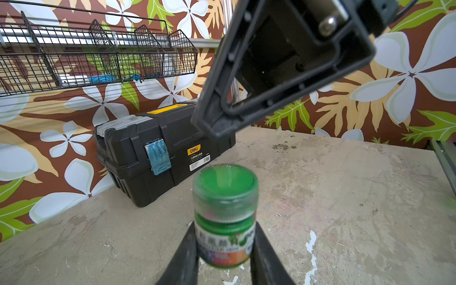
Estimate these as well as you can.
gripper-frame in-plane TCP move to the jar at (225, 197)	Left: 0.0 inches and up: 1.5 inches
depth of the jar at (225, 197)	2.6 inches
